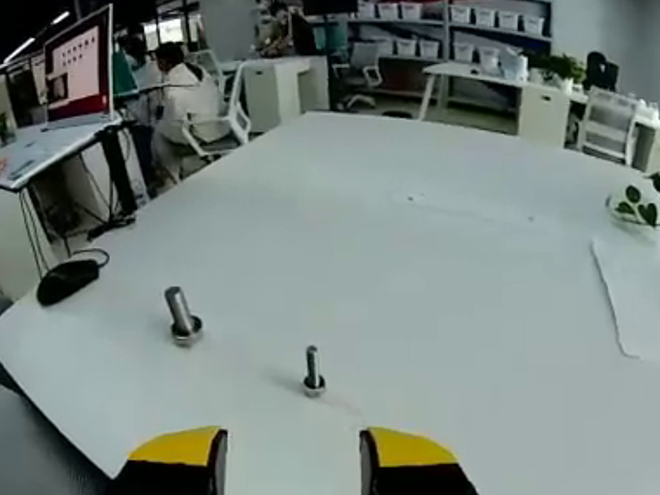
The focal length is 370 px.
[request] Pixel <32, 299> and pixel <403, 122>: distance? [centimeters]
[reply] 106.8 cm
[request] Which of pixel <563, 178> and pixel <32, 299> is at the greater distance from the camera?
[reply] pixel <563, 178>
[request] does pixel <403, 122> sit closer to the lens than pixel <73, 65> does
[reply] nope
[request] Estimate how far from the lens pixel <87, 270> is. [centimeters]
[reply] 46.1 cm
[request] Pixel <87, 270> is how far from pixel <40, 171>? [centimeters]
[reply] 21.7 cm
